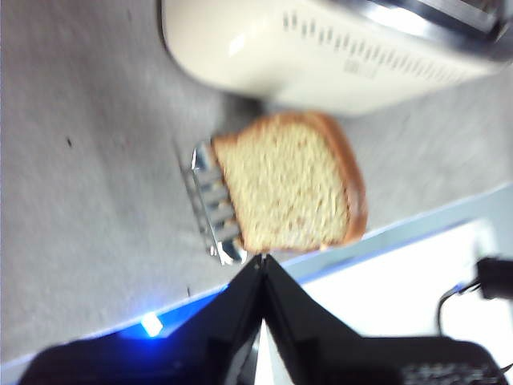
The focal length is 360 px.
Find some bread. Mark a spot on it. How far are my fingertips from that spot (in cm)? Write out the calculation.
Where the fingertips would meet: pixel (265, 280), depth ≈ 12.3 cm
Bread: pixel (292, 180), depth ≈ 27.9 cm
Ahead = object depth − fingertip depth = 27.9 − 12.3 = 15.6 cm
Right of the fingertips ≈ 2.2 cm
Down from the fingertips ≈ -4.0 cm
Distance = √(ahead² + right² + down²) = √(15.6² + 2.2² + (-4.0)²) = 16.3 cm
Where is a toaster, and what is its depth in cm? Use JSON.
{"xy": [349, 58], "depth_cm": 26.5}
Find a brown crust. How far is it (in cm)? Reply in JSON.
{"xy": [317, 120], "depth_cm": 26.0}
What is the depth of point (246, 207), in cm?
32.2
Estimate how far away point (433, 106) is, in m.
0.49
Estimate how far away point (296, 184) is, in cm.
27.6
